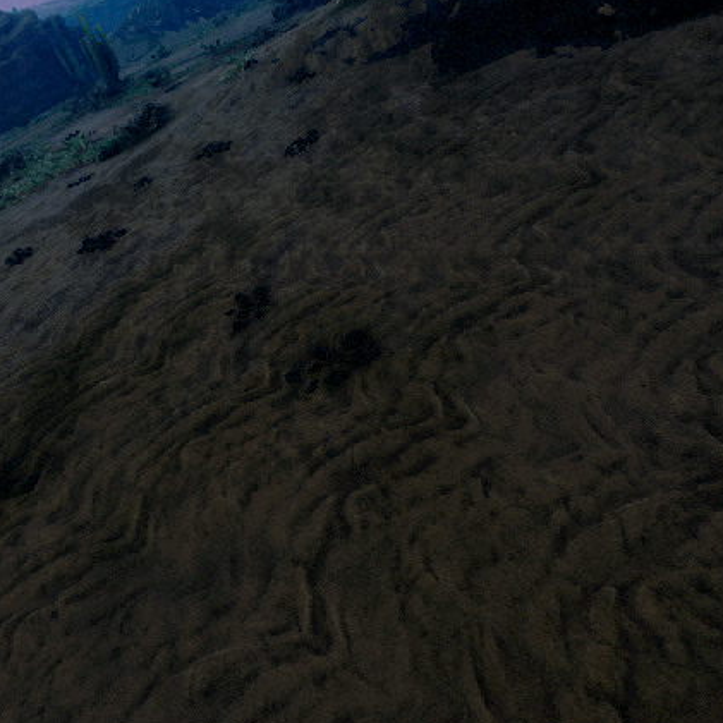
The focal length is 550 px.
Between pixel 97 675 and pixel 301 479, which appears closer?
pixel 97 675

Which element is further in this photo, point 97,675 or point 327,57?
point 327,57

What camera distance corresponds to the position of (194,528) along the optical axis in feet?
9.95

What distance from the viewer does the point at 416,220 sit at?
5253 mm

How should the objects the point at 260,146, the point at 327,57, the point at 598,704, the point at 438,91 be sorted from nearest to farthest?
the point at 598,704 < the point at 438,91 < the point at 260,146 < the point at 327,57

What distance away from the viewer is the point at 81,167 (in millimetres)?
13793

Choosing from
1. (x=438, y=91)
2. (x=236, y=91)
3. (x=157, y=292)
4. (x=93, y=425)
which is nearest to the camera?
(x=93, y=425)

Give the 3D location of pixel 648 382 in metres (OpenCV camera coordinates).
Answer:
(1.47, 0.13, 2.95)

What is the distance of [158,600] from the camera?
2.71m

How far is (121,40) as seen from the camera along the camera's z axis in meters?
43.1

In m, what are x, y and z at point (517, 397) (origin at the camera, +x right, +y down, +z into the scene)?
(0.86, 0.22, 3.12)

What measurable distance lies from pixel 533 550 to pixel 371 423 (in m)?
1.27

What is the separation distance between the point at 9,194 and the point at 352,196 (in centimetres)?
1235

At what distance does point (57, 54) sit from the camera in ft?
109

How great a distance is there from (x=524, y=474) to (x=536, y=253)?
2.12 m

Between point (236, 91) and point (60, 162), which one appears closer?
point (236, 91)

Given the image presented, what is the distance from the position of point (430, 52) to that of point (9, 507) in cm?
823

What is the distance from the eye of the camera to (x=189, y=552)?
9.52ft

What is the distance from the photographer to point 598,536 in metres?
2.31

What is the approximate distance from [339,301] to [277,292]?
759 millimetres

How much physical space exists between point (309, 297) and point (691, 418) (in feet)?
9.75

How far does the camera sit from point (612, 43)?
654 cm

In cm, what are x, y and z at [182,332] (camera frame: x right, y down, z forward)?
(-167, -25, 507)
